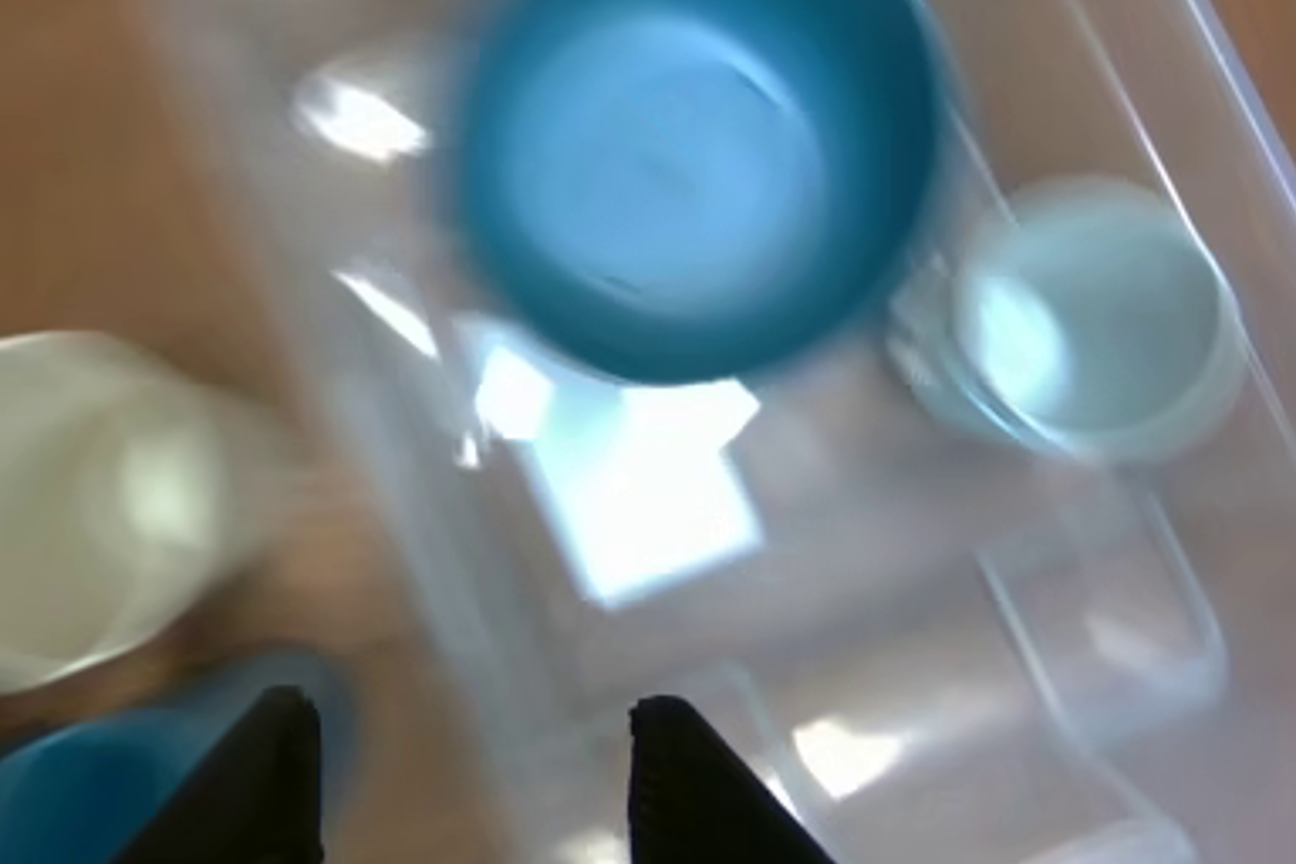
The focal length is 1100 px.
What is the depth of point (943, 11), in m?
0.445
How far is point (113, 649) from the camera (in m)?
0.287
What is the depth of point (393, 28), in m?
0.459
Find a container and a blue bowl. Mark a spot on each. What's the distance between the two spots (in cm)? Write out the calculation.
Container: pixel (1135, 700), depth ≈ 42.0 cm
Blue bowl: pixel (700, 89), depth ≈ 41.5 cm
Offset across the image ≈ 28.9 cm
Depth offset = 42.0 - 41.5 = 0.5 cm
Total distance = √(offset across the image² + depth offset²) = √(28.9² + 0.5²) = 28.9 cm
